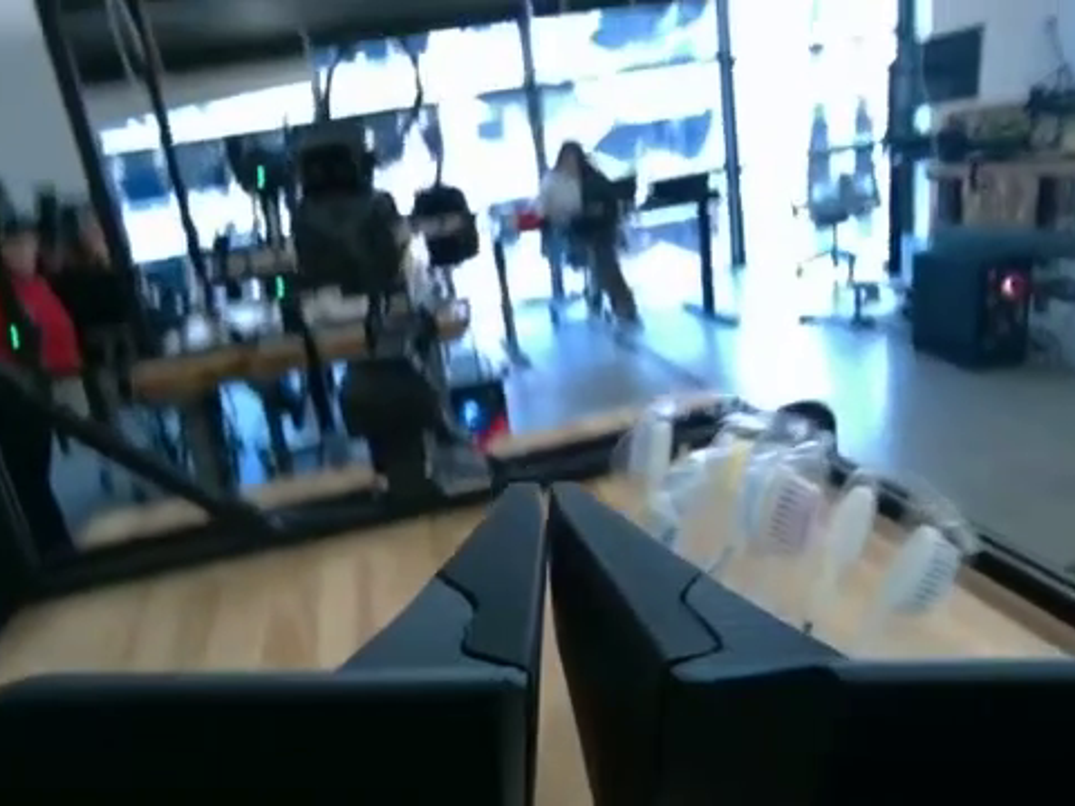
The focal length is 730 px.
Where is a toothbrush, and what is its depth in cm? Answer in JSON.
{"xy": [852, 516], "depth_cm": 27.2}
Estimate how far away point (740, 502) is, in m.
0.30
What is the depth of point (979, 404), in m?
2.66
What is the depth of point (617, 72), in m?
4.11
